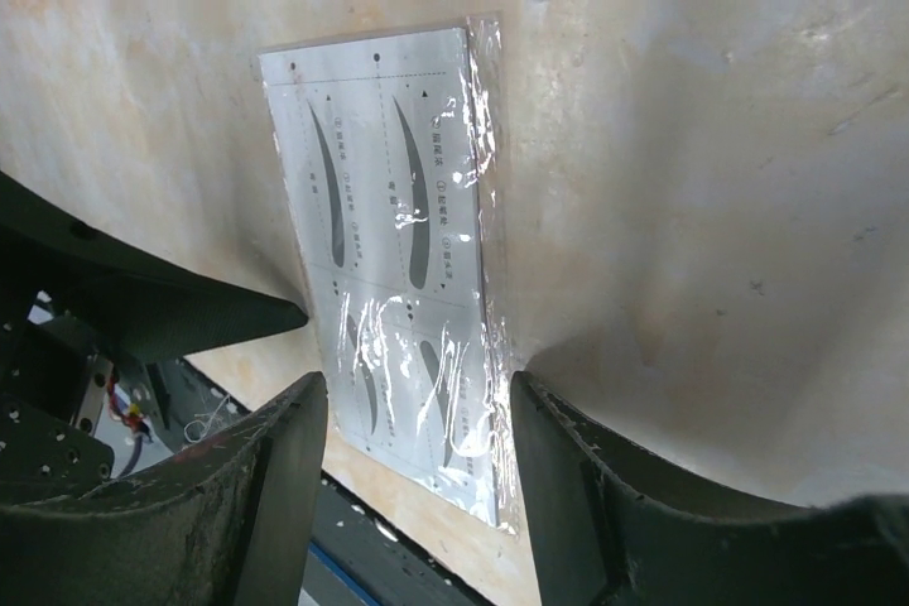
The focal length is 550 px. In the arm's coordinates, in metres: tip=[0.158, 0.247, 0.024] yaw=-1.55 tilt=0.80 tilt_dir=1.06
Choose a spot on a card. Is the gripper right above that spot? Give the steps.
Card: at (404, 227)
Spot straight below the gripper: (463, 354)
Error right in the picture ≈ -0.020 m
Error up in the picture ≈ 0.035 m
Picture right, in the arm's axes = (cos(yaw), sin(yaw)) = (cos(-1.55), sin(-1.55)) = (0.021, -1.000)
Picture up, in the arm's axes = (-sin(yaw), cos(yaw)) = (1.000, 0.021)
Move = error right × picture right + error up × picture up = -0.020 × (0.021, -1.000) + 0.035 × (1.000, 0.021) = (0.035, 0.021) m
Target = tip + move = (0.158, 0.247) + (0.035, 0.021) = (0.193, 0.268) m
Distance to move = √(0.035² + 0.021²) = 0.041 m
Lined up (within 0.02 m)? 0.041 ≥ 0.02, so no
